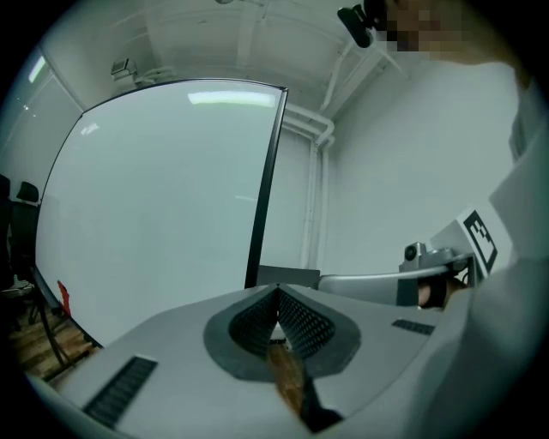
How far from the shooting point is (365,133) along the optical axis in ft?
4.197

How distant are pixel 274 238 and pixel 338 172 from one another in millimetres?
1320

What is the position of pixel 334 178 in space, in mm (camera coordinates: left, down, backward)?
(-850, -587, -1737)

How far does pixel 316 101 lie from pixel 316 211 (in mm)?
1768

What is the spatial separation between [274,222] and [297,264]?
0.554m

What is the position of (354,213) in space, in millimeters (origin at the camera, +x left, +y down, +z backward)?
(-921, -61, -1367)

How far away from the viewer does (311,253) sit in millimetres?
1498

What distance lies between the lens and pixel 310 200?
1562 mm

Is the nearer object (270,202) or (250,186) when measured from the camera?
(250,186)

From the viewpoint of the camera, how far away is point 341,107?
1.573 meters

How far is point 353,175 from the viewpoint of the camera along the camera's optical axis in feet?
4.744

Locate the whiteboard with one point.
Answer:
(153, 197)

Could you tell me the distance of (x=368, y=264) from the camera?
1.085 meters

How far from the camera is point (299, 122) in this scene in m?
1.454

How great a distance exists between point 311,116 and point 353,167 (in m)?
0.844

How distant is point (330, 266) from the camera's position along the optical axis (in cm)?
150.9

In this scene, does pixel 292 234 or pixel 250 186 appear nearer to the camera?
pixel 250 186

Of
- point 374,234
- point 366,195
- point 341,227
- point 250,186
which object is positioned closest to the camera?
point 250,186
